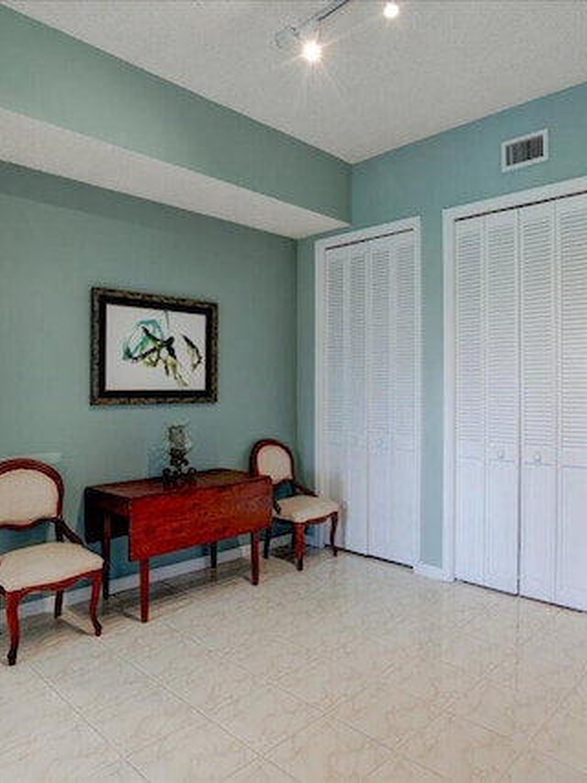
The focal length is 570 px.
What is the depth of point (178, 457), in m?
3.70
